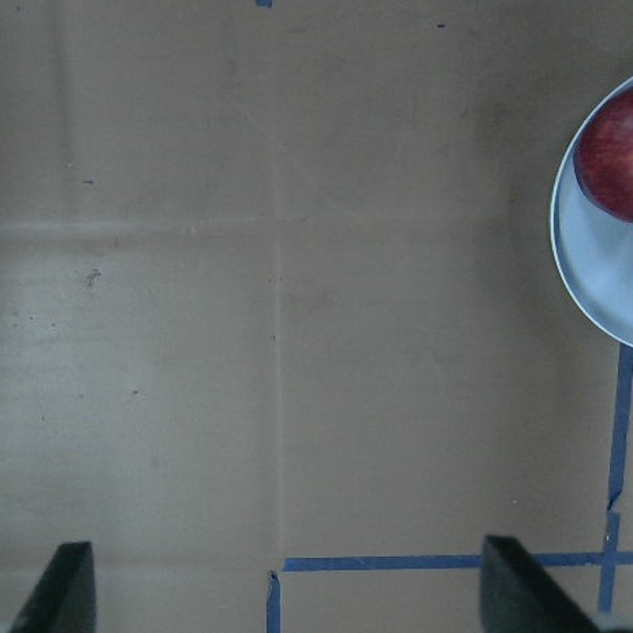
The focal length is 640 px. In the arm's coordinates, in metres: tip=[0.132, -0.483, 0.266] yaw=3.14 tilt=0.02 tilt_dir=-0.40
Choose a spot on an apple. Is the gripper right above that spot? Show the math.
Apple: pixel (624, 146)
Going straight down, the gripper lands at: (263, 370)
Offset right in the picture ≈ 0.193 m
Offset up in the picture ≈ 0.128 m
Picture right, in the arm's axes = (cos(yaw), sin(yaw)) = (cos(3.14), sin(3.14)) = (-1.000, 0.002)
Picture up, in the arm's axes = (-sin(yaw), cos(yaw)) = (-0.002, -1.000)
Move = offset right · picture right + offset up · picture up = 0.193 · (-1.000, 0.002) + 0.128 · (-0.002, -1.000) = (-0.193, -0.128) m
Target = tip + move = (0.132, -0.483) + (-0.193, -0.128) = (-0.061, -0.611) m
Distance to move = √((-0.193)² + (-0.128)²) = 0.232 m
Lined up (within 0.02 m)? 0.232 ≥ 0.02, so no
